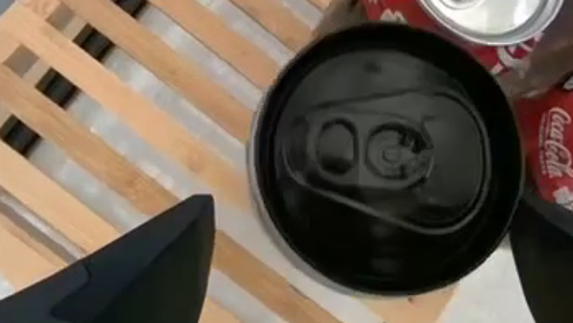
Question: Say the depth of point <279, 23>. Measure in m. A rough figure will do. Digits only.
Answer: 0.26

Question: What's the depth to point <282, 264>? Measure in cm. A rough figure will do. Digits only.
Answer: 25

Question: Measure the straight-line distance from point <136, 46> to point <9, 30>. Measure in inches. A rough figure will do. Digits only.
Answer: 2

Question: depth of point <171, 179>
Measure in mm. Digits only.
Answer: 255

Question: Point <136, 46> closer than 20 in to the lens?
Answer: Yes.

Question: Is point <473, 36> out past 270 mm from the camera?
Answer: No.

